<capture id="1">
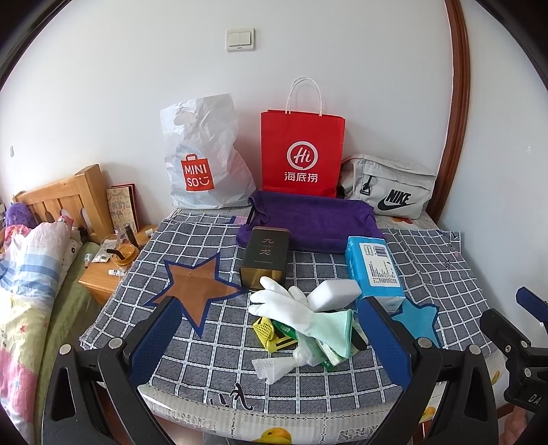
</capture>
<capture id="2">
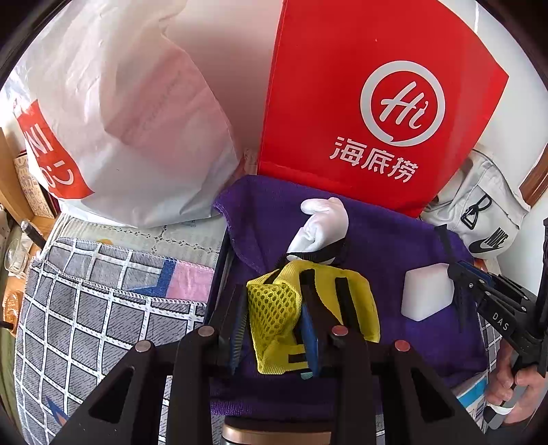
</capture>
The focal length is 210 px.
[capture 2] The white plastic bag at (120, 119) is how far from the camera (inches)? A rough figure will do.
3 inches
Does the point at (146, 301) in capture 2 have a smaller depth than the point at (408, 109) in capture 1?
yes
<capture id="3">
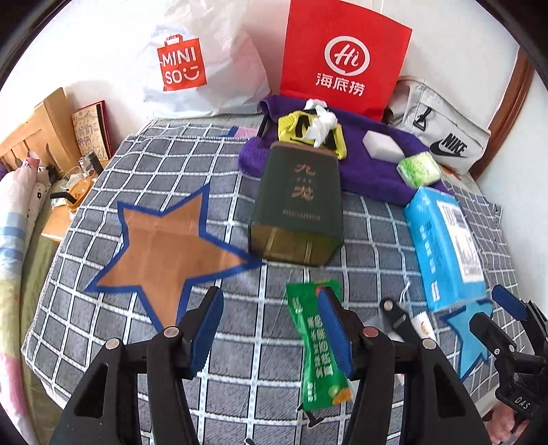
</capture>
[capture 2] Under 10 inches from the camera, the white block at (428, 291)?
yes
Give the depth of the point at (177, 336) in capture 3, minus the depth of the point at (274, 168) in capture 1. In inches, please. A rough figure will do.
-20 inches
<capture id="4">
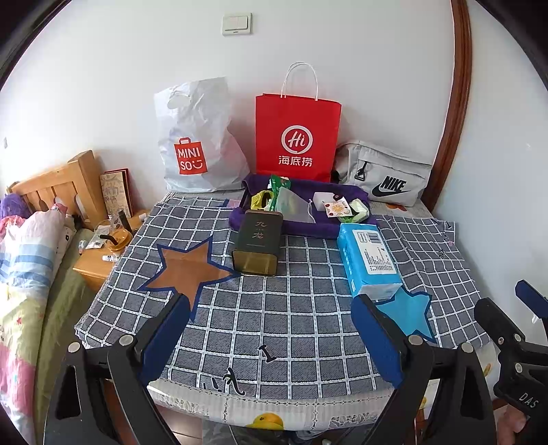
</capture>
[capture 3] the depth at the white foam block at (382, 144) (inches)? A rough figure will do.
12 inches
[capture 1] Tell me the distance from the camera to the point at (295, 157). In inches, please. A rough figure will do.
22 inches
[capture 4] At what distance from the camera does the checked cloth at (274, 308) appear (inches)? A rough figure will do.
13 inches
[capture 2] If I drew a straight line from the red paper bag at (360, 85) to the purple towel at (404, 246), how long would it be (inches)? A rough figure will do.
8 inches
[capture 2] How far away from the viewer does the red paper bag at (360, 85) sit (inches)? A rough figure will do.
5 inches
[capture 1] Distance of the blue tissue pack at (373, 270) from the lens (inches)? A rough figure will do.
14 inches
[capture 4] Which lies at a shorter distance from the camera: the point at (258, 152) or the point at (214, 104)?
the point at (214, 104)
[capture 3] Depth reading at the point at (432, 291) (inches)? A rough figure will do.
8 inches
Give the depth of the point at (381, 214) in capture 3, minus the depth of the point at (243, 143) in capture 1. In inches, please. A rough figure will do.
-15 inches
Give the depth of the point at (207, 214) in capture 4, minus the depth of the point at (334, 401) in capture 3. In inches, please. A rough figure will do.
15 inches
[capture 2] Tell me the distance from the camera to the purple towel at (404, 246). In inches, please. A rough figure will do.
9 inches
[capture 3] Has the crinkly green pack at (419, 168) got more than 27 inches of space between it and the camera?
no
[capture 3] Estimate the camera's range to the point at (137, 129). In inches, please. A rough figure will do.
20 inches
